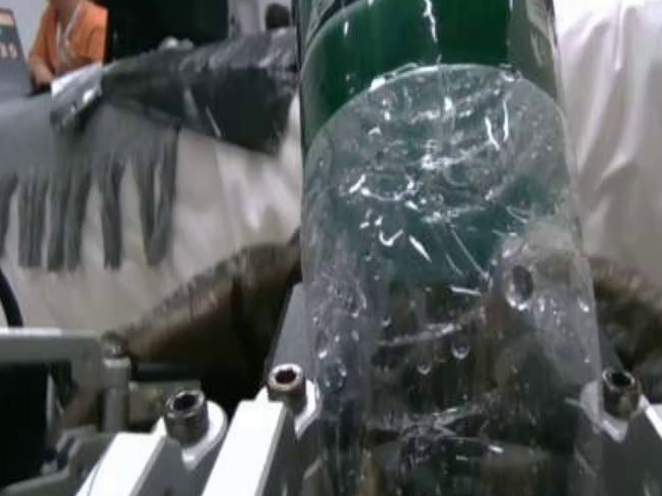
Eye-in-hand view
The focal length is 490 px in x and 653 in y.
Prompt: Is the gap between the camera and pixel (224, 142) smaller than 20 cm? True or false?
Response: false

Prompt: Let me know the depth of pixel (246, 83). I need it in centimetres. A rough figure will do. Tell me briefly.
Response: Maybe 47 cm.

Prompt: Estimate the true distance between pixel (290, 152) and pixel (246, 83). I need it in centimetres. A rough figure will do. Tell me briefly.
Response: Estimated: 8 cm.

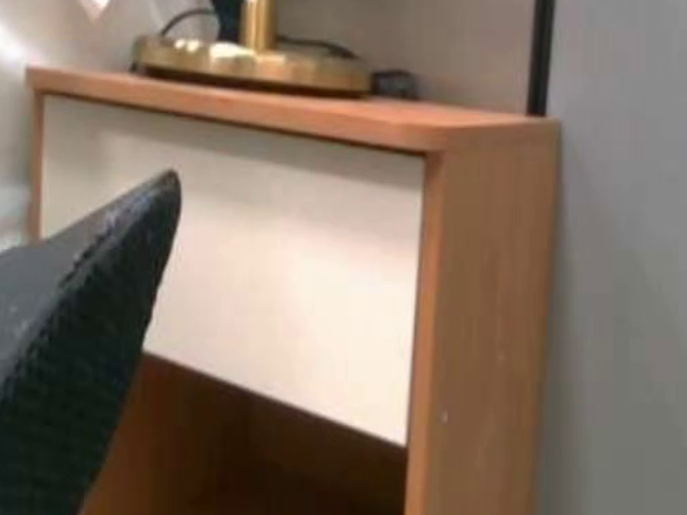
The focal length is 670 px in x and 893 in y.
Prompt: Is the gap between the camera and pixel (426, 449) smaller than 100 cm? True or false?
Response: true

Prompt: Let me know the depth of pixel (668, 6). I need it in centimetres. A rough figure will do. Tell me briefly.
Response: Maybe 63 cm.

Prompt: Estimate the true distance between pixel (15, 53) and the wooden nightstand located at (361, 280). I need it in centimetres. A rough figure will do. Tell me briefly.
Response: Estimated: 35 cm.

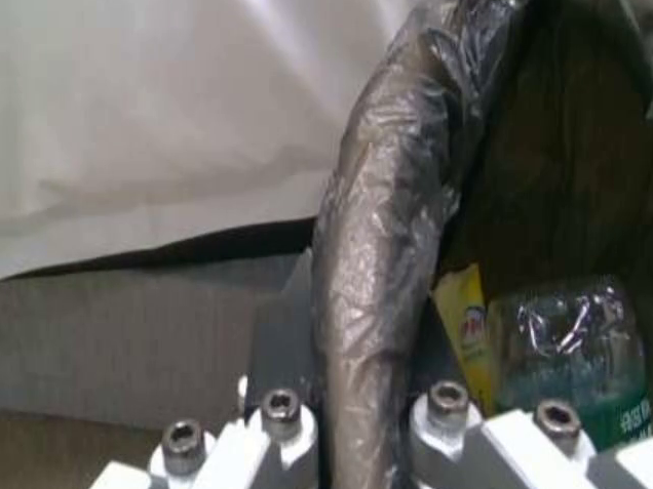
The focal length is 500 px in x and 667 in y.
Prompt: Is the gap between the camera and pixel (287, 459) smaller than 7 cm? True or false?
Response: false

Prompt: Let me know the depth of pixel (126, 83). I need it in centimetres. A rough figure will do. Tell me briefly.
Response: Maybe 27 cm.

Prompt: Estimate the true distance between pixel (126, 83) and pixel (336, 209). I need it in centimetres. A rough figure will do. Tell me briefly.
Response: Estimated: 19 cm.

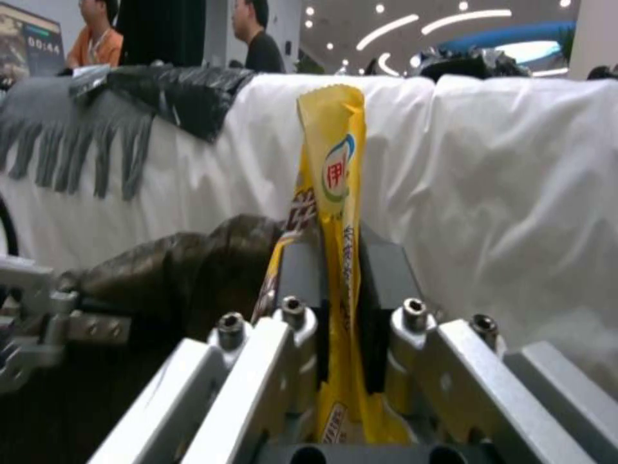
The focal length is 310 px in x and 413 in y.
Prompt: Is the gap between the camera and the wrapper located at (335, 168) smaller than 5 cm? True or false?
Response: false

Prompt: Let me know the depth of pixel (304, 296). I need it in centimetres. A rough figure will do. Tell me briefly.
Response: Maybe 9 cm.

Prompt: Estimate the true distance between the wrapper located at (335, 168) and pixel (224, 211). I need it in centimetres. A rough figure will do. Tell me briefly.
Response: Estimated: 32 cm.

